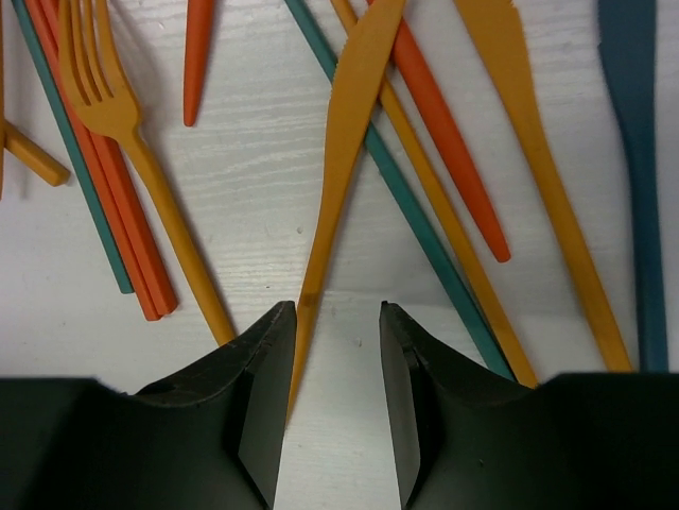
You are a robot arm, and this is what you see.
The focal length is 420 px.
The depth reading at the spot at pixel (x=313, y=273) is 15 centimetres.
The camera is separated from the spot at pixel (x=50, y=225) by 17 centimetres.
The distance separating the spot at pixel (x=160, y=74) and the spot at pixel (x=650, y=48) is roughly 15 centimetres.
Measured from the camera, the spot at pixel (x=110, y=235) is 16 centimetres away.
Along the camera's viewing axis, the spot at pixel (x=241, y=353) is 9 centimetres out.
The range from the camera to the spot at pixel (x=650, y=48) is 11 centimetres.
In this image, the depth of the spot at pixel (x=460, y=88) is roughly 12 centimetres.
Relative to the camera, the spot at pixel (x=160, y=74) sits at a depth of 14 centimetres.
